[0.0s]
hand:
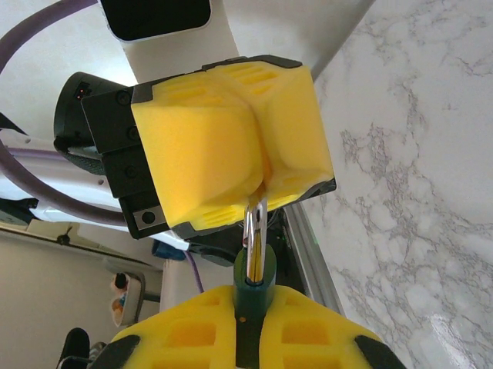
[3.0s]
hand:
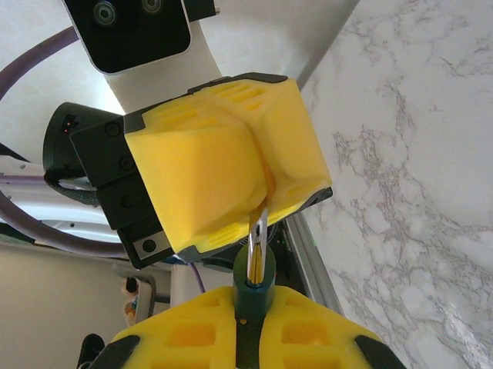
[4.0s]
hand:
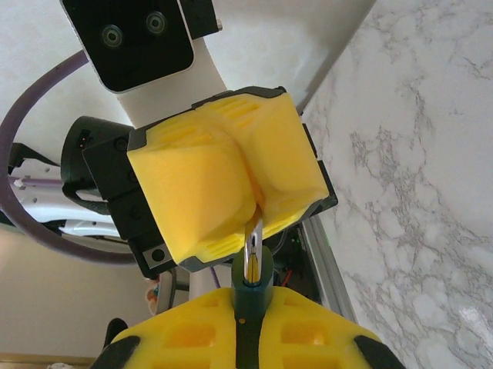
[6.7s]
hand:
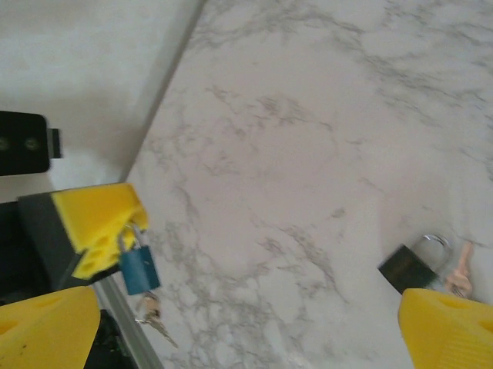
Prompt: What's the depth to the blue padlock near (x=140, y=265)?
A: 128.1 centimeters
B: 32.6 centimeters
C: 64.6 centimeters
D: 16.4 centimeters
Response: D

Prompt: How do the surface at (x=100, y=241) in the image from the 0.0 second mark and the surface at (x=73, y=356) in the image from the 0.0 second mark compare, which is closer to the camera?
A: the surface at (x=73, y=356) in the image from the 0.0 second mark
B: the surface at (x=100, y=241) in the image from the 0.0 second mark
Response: A

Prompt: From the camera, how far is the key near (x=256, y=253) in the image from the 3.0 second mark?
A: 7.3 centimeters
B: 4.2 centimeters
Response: A

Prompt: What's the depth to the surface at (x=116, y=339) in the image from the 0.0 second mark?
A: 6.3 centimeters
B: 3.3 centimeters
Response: A

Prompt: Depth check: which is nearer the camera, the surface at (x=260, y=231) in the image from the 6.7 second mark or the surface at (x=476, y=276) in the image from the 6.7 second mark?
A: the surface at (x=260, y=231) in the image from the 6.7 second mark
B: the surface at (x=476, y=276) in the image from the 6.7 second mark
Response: B

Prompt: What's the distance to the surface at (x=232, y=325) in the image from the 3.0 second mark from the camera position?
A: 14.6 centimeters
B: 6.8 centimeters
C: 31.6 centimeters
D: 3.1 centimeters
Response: B

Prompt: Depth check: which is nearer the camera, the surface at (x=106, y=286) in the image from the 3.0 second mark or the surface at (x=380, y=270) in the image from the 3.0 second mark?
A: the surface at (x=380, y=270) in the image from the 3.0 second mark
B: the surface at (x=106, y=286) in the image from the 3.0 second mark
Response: A

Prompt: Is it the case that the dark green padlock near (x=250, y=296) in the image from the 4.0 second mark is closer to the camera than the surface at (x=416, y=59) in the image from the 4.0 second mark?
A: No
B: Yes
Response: B

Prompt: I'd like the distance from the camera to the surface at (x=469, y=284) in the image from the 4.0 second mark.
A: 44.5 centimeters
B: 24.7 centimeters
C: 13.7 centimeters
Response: B

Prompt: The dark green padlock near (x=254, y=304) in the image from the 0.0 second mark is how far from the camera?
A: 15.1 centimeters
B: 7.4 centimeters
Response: B

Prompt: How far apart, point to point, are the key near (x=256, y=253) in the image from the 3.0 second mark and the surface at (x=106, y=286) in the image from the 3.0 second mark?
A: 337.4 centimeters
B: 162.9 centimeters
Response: A

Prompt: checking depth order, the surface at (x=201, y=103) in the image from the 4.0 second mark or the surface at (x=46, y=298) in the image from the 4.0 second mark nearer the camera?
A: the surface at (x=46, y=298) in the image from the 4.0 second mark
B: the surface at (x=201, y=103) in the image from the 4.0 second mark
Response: B

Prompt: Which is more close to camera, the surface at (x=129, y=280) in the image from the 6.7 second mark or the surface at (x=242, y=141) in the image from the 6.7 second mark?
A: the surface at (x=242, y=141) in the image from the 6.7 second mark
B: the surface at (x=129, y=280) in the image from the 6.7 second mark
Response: B

